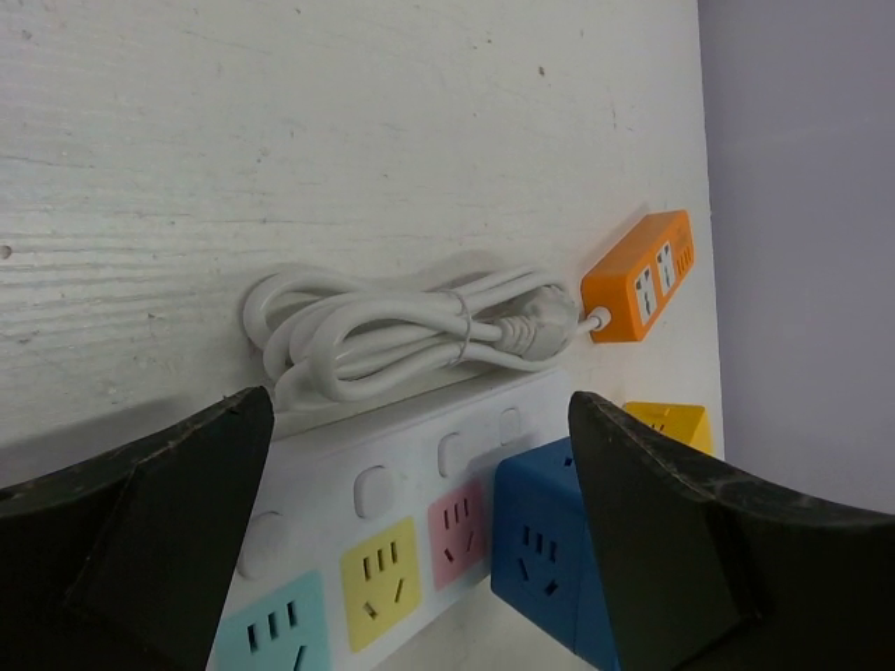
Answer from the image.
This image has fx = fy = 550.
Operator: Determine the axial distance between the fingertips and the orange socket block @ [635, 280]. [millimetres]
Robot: 178mm
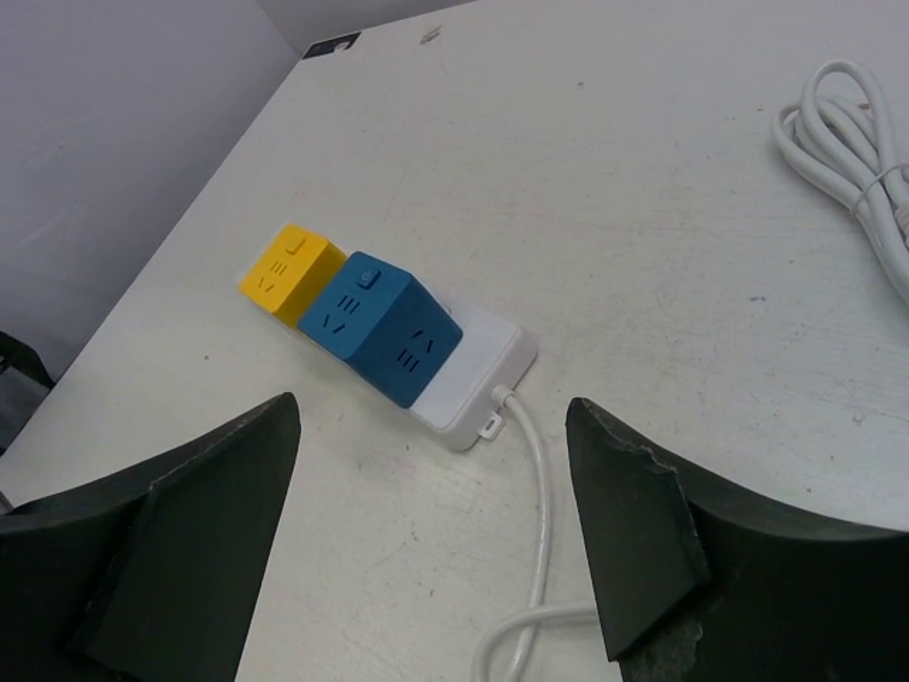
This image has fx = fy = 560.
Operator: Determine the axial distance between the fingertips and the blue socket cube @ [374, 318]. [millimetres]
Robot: 114mm
